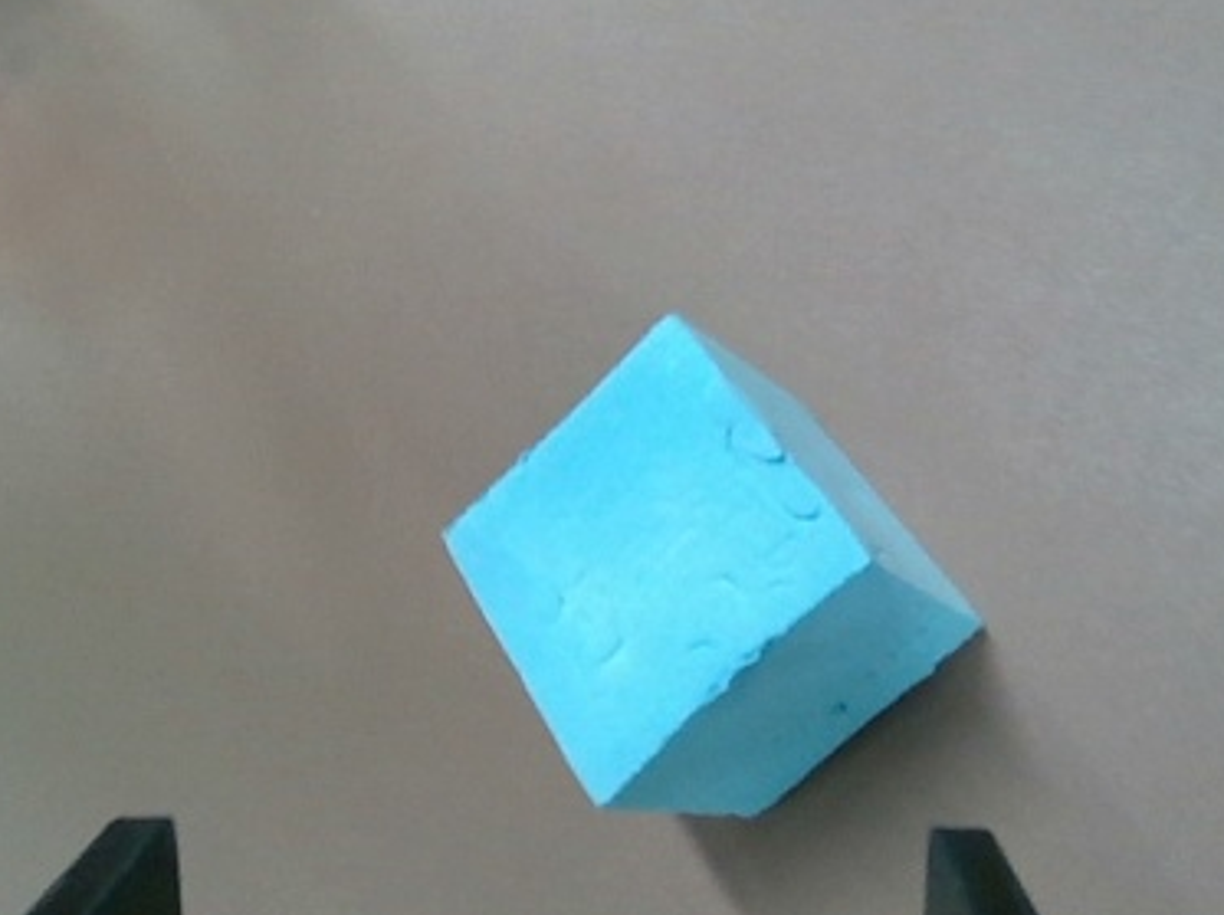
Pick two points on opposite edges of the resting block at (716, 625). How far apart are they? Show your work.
Physical span ≈ 8.0 cm
Endpoints: (552, 430), (825, 754)
Apparent span = √((825 − 552)² + (754 − 430)²) = 424 px
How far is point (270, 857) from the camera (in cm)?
31.1
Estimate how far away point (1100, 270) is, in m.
0.250
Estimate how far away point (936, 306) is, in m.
0.266
